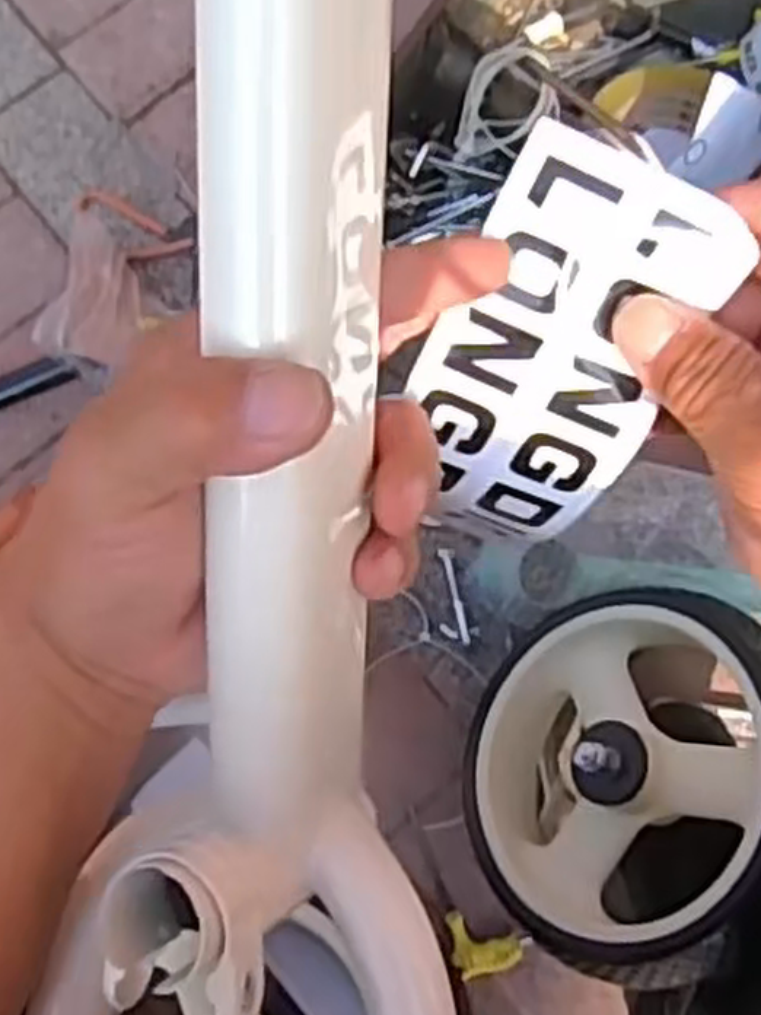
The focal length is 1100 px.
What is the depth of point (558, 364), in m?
0.317
